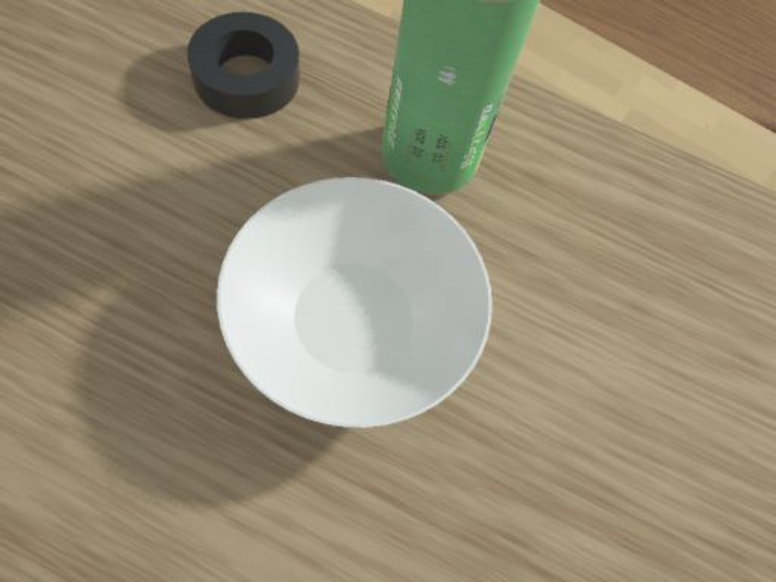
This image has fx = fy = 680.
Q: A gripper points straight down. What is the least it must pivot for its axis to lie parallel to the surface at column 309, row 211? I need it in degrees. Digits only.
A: 45
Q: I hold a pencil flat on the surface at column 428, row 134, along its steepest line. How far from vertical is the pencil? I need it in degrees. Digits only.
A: 0
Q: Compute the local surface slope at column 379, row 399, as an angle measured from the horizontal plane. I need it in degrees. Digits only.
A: 40
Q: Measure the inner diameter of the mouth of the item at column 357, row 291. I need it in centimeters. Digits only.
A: 12
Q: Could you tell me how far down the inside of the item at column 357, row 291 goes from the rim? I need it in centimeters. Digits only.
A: 3
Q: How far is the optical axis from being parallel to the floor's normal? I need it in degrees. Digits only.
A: 26
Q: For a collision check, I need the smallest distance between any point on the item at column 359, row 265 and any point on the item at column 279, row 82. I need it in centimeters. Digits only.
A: 7
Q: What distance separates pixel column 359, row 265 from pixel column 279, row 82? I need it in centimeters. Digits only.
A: 11
